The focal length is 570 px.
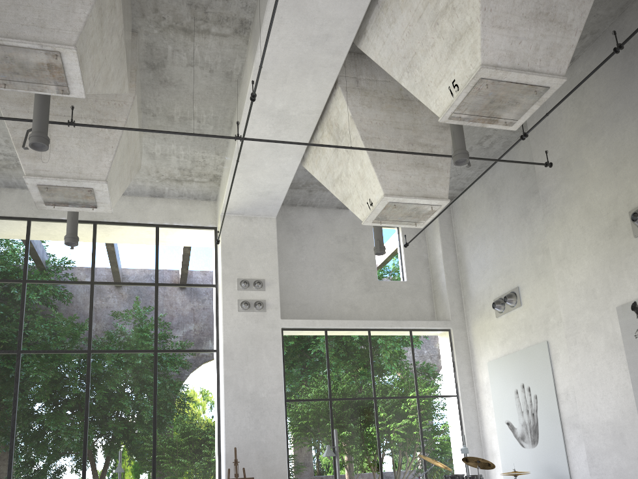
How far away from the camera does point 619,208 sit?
31.9 ft

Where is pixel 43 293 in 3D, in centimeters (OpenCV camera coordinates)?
(-1340, 262, 2773)

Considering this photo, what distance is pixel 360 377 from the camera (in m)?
34.3

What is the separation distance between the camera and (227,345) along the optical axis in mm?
13170

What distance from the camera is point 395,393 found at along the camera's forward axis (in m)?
32.0

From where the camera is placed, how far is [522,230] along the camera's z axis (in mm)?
13013

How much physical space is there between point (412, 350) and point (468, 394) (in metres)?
1.82

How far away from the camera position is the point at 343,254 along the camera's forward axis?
15792 mm

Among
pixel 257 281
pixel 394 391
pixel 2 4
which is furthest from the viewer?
pixel 394 391

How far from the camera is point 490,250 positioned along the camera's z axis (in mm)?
14227

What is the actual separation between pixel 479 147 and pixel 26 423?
20.2m

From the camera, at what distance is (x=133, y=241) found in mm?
28808

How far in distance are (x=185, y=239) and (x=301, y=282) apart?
54.4 feet

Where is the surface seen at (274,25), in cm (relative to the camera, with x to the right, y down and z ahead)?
(-65, -309, 886)

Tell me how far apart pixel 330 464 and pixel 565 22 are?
184 feet

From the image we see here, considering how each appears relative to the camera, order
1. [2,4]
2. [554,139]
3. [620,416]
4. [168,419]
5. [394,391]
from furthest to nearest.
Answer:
[394,391] → [168,419] → [554,139] → [620,416] → [2,4]

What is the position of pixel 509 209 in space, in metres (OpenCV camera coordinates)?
(4.45, -0.69, 13.58)

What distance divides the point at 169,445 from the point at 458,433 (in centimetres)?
1724

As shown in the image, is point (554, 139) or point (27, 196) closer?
point (554, 139)

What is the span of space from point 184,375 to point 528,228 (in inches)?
885

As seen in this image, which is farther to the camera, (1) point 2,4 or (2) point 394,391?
(2) point 394,391

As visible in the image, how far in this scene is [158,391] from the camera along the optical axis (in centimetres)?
2624

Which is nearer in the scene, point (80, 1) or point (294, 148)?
point (80, 1)
